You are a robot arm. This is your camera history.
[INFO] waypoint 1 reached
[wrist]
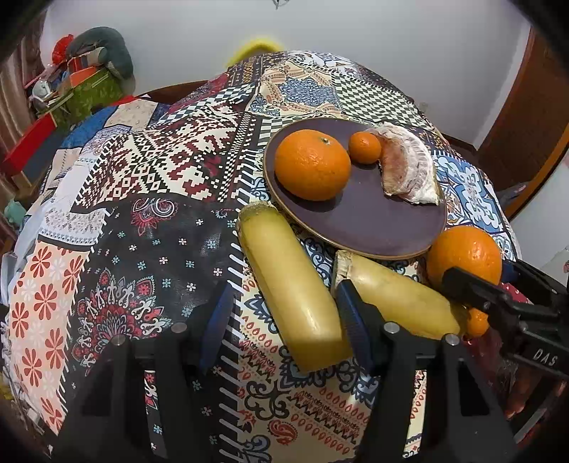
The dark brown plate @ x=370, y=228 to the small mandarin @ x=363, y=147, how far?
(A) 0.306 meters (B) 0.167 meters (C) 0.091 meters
C
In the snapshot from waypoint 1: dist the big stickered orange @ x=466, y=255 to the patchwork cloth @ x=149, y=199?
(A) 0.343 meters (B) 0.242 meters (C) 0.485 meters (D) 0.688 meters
B
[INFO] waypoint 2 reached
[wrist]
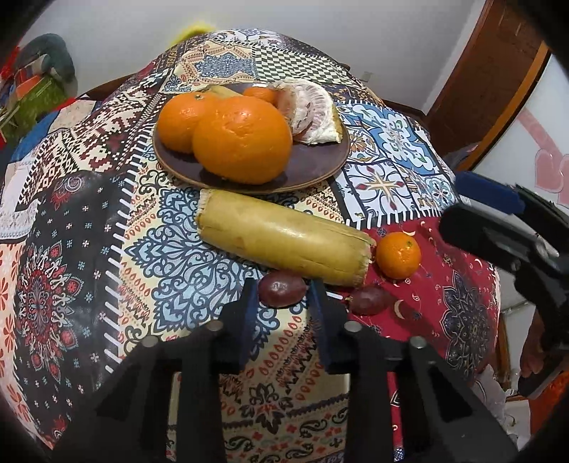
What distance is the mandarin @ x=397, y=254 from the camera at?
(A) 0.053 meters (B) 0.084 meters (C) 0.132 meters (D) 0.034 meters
C
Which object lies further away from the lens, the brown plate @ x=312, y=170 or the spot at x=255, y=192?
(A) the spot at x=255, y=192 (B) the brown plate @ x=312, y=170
B
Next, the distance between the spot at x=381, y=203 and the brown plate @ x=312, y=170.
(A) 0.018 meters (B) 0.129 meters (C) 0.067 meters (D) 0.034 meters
C
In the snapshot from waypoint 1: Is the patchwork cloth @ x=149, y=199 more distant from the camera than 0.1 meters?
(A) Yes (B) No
A
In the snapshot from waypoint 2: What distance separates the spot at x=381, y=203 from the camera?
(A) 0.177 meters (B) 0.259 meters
A
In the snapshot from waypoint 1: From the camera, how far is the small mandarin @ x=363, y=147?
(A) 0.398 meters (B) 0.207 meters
B
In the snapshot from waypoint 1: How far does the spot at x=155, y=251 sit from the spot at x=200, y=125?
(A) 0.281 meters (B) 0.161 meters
B
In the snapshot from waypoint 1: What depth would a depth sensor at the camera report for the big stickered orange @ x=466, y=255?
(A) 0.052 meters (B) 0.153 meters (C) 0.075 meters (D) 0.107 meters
D
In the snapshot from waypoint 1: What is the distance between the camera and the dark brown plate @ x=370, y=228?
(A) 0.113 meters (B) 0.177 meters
B
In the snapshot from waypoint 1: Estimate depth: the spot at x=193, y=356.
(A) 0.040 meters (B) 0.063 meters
B
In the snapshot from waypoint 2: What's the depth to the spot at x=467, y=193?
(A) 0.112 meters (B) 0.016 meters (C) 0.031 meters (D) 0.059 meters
A
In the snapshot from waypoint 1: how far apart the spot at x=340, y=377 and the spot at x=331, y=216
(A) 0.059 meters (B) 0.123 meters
B
